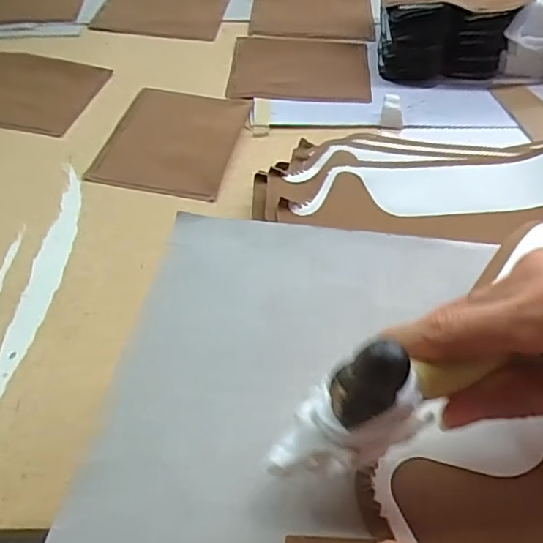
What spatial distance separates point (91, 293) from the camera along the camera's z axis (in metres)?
0.496

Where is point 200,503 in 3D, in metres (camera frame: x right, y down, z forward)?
(-0.032, 0.105, 0.252)

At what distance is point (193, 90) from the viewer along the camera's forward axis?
71.1 centimetres

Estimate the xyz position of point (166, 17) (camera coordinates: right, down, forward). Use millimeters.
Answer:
(-156, -377, 826)

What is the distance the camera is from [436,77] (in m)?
0.735

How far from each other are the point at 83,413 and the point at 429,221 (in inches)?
13.82

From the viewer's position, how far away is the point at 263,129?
65.3cm

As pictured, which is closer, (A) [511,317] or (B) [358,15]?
(A) [511,317]

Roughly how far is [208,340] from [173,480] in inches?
3.08

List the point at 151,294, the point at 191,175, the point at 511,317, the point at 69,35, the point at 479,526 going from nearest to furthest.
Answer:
the point at 511,317 < the point at 479,526 < the point at 151,294 < the point at 191,175 < the point at 69,35

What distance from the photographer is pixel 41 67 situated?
736 millimetres

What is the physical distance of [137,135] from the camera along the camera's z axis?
2.113ft

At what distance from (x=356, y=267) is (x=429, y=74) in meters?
0.493

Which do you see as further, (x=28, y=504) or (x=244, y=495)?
(x=28, y=504)

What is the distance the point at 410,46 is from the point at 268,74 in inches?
7.31

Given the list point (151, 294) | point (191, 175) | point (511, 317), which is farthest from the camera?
point (191, 175)

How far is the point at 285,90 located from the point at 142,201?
0.862 ft

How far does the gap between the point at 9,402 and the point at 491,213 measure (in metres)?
0.454

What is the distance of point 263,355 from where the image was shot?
0.303 m

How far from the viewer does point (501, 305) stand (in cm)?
21.0

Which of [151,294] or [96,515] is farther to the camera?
[151,294]

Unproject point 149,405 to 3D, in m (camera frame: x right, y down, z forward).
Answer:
(-0.063, 0.070, 0.289)

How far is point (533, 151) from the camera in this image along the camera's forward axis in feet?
1.914
